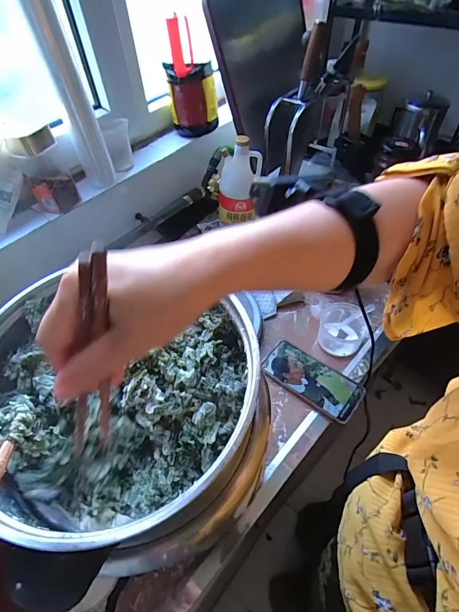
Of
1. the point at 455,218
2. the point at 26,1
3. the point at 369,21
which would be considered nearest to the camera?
the point at 455,218

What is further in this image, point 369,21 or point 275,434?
point 369,21

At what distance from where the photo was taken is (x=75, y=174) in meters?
0.682

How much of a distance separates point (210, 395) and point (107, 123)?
1.957 feet

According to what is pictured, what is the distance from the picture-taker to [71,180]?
641 millimetres

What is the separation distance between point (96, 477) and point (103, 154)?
23.60 inches

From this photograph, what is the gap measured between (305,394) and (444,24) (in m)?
0.767

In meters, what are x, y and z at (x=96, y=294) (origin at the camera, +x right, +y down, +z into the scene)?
(-0.069, -0.006, 0.177)

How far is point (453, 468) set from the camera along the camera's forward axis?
0.255m

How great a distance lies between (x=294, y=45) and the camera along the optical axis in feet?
2.922

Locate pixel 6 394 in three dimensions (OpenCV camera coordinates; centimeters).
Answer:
(-20.7, 8.2, 30.9)

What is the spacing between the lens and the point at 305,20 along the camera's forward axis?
870mm

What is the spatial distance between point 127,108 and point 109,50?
0.098 meters

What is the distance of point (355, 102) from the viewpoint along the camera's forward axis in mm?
849

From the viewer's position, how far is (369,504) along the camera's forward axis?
36.6 centimetres

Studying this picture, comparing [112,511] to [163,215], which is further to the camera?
[163,215]

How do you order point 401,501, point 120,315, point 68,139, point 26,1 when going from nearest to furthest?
point 120,315
point 401,501
point 26,1
point 68,139

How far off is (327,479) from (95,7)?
1.361 m

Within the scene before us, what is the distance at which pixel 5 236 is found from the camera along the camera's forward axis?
23.49 inches

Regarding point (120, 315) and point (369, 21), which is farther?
point (369, 21)

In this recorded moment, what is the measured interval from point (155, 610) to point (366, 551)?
0.894 ft

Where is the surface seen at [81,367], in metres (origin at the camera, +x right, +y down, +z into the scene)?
(-0.086, 0.036, 0.195)

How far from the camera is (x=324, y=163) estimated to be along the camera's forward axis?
93.8 centimetres
